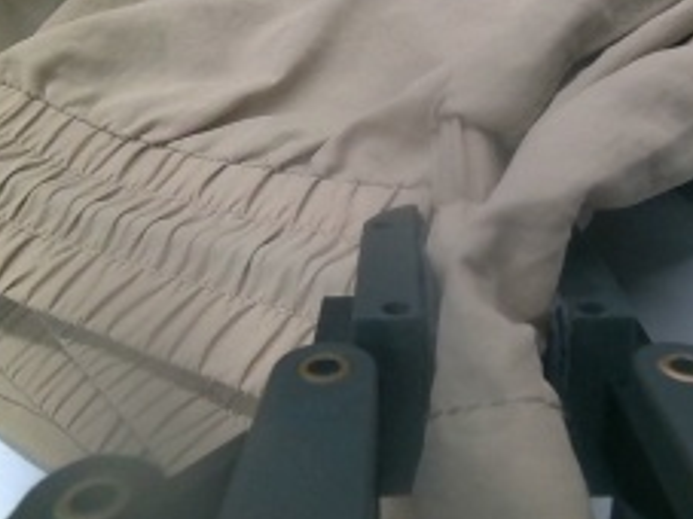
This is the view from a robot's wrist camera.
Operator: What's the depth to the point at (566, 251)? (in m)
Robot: About 0.087 metres.
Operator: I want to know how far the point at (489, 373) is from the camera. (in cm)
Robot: About 8.0 centimetres.
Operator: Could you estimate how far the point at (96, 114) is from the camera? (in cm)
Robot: About 19.3 centimetres.
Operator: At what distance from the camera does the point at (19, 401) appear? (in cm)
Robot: About 16.3 centimetres.
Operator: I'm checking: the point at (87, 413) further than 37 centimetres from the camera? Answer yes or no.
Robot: No.
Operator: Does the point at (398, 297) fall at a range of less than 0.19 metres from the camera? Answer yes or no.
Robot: Yes.
